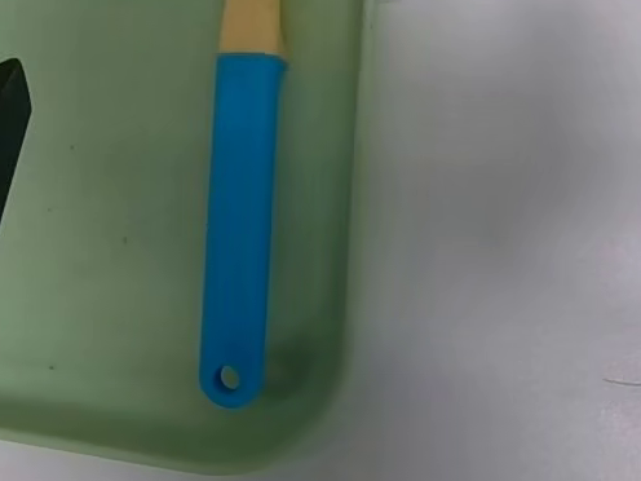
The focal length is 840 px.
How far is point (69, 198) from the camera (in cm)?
21.2
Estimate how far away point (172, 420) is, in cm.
20.4
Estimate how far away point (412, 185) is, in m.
0.194
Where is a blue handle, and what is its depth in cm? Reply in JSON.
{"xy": [250, 73], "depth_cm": 18.7}
